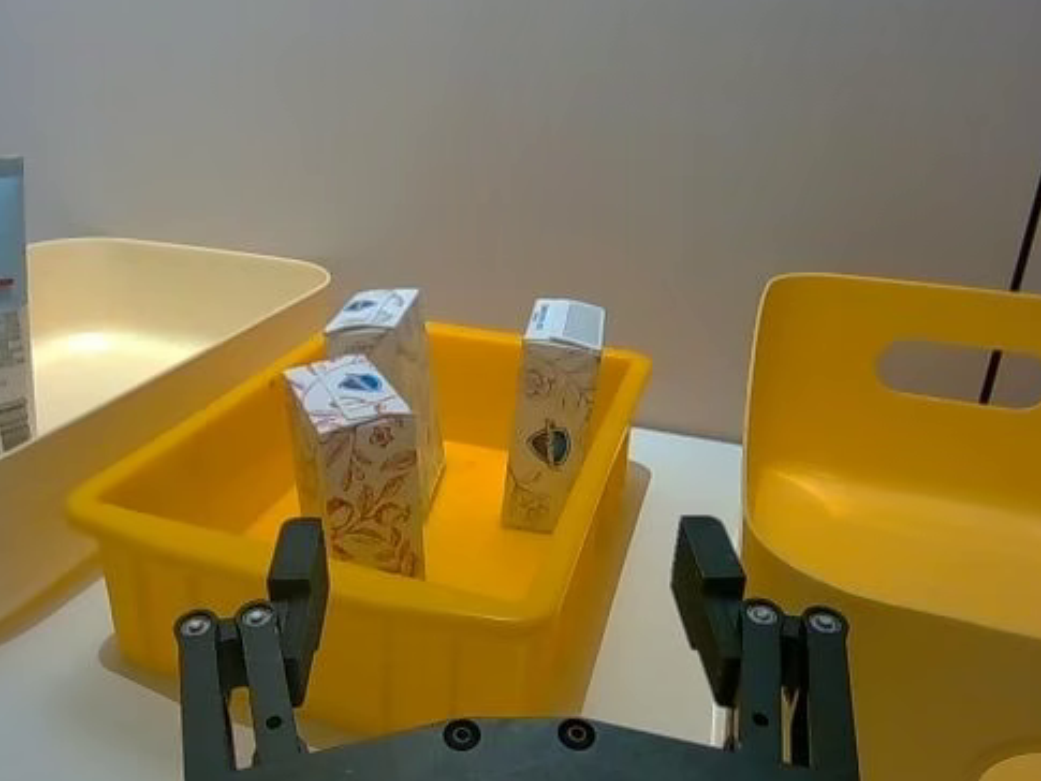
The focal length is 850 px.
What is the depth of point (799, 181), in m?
0.454
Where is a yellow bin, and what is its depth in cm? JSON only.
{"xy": [964, 526], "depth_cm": 42.8}
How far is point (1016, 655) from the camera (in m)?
0.173
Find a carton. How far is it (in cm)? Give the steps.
Position in the image: (563, 342)
Edge pixels: (538, 531), (568, 301)
Apparent size = sqrt((568 - 538)^2 + (531 - 301)^2) = 232 px
Physical size: about 11.1 cm
Depth = focal length * physical size / apparent size = 850 * 11.1 / 232 = 40.7 cm
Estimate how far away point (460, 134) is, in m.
0.511
